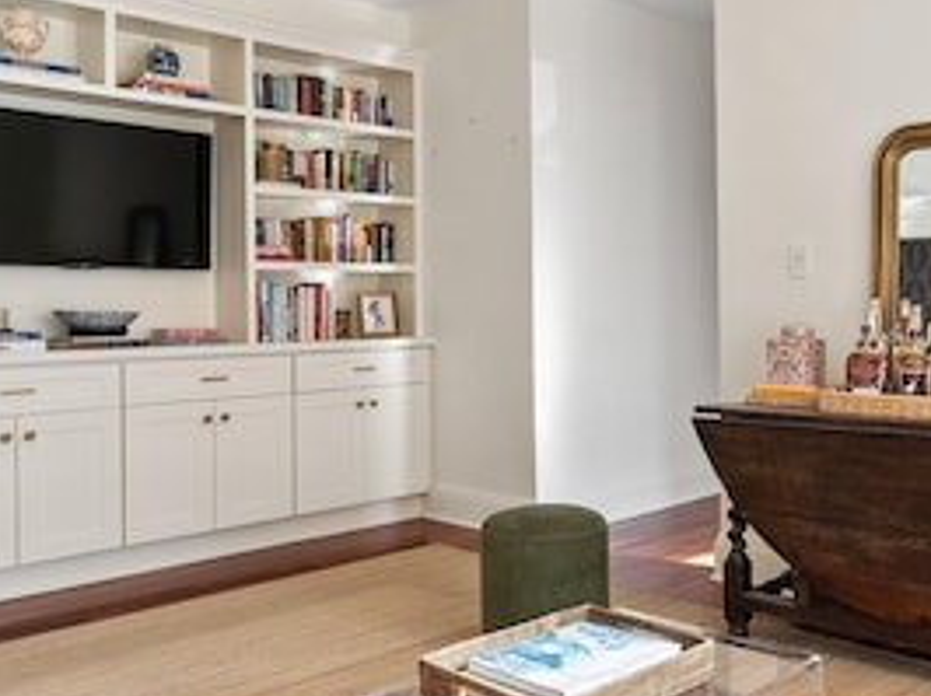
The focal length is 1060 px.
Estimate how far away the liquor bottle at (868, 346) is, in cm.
303.2
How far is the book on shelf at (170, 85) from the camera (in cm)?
417.6
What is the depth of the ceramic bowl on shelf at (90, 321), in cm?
396.9
